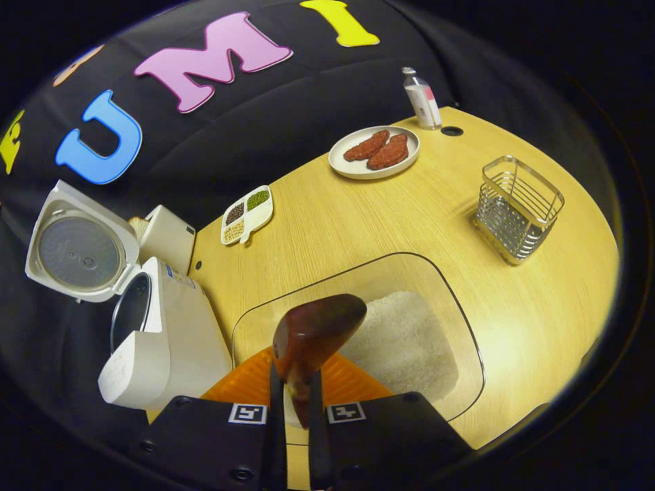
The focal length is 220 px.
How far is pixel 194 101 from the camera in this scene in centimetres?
35.1

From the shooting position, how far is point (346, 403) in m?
0.07

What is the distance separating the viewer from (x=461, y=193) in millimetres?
304

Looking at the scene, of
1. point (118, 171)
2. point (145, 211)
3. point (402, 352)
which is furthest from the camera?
point (145, 211)

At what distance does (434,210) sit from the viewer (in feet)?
1.01

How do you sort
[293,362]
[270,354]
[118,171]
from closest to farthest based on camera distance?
[293,362]
[270,354]
[118,171]

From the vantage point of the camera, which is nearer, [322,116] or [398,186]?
[398,186]

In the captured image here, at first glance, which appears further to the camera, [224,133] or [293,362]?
[224,133]

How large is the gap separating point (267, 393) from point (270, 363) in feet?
0.10

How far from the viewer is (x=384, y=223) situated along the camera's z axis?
1.095 feet

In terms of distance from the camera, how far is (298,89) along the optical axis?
1.451 ft

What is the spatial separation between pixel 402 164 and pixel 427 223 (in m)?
0.15

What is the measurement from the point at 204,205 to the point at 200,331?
0.50 meters

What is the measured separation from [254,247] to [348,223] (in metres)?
0.20

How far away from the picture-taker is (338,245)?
34.4 centimetres

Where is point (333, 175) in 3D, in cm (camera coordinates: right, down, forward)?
(1.9, -17.9, 47.0)

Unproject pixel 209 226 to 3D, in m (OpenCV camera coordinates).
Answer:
(-0.345, -0.068, 0.569)

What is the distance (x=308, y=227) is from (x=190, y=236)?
380mm

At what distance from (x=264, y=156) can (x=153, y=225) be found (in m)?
0.37

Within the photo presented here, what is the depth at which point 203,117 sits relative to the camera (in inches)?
15.79

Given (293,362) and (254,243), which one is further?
(254,243)

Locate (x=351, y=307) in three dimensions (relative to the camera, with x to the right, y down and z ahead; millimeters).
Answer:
(11, 29, 88)

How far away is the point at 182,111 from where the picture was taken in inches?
14.06
